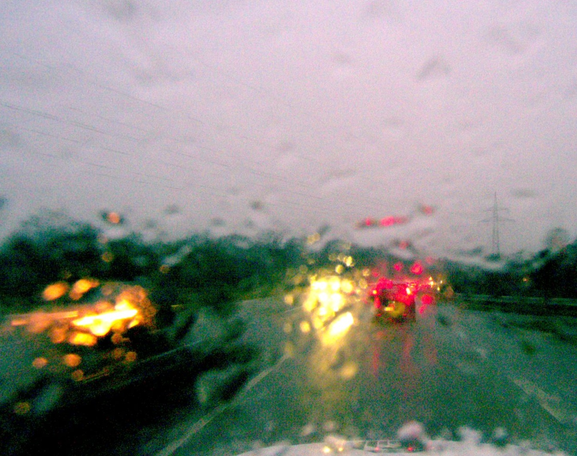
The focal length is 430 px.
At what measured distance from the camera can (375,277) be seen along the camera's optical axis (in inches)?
530

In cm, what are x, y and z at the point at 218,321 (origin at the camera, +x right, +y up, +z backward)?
(-126, -178, -867)

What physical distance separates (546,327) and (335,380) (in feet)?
25.9

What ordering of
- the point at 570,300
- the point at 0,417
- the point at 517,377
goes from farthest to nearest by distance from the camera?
the point at 570,300
the point at 517,377
the point at 0,417

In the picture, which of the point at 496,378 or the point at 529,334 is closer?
the point at 496,378

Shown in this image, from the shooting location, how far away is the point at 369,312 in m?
13.3

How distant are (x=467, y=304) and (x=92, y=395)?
21380 millimetres

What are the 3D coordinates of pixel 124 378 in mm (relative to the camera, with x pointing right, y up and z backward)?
(-2048, -1925, -6022)

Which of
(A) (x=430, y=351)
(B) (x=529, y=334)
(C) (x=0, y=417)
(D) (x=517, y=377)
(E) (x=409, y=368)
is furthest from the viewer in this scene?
(B) (x=529, y=334)

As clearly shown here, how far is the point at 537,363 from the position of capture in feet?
21.9

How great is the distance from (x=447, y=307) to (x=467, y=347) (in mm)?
16508

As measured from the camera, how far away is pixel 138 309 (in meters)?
11.7

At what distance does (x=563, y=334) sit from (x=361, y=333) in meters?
5.86

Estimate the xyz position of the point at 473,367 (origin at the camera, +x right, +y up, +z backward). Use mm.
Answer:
(3142, -2312, -6713)

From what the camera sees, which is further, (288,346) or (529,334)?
(529,334)

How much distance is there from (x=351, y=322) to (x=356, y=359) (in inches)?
222

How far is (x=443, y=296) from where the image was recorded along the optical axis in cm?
2724

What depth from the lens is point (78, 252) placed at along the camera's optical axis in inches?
2053

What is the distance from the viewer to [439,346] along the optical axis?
8686mm

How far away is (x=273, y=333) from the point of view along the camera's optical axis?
39.7 ft

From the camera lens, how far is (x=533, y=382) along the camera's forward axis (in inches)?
217

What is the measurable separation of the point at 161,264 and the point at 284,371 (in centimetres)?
5017

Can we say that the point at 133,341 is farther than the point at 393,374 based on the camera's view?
Yes
